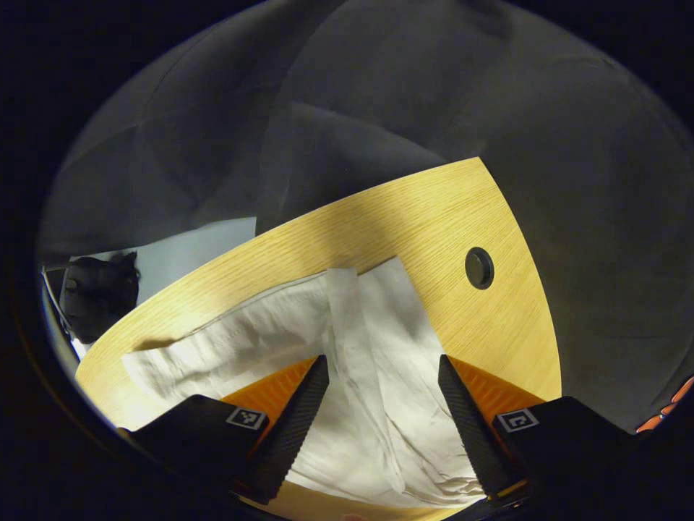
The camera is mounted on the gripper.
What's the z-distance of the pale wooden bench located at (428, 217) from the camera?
0.253 metres

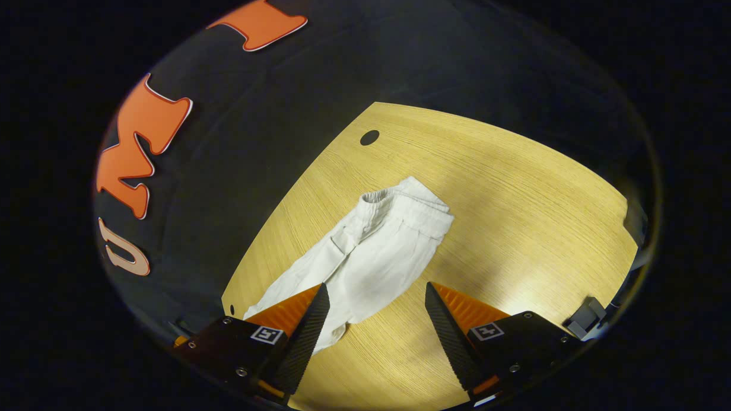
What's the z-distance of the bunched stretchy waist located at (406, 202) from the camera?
0.281 metres

